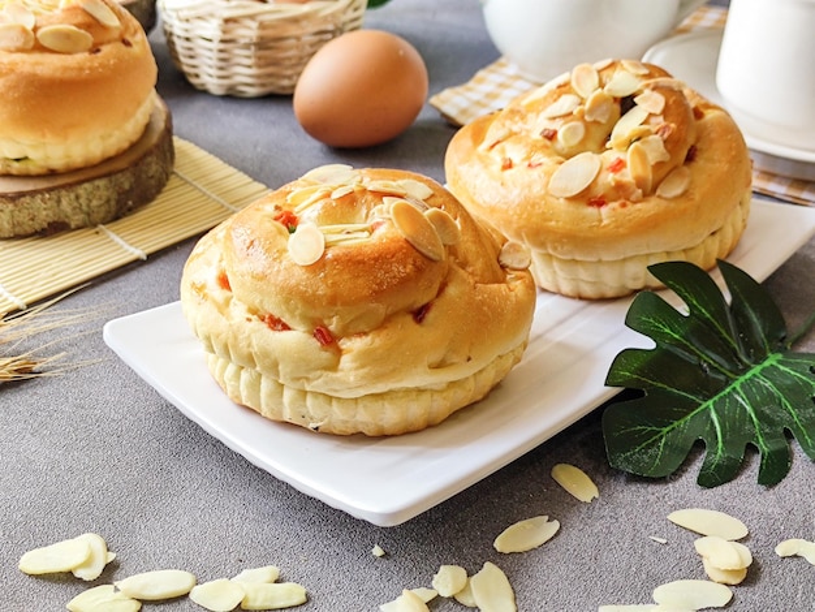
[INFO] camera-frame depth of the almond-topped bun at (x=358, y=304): 44.7cm
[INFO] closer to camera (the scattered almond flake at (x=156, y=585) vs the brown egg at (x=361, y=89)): the scattered almond flake
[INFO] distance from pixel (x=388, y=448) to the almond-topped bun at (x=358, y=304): 4.4cm
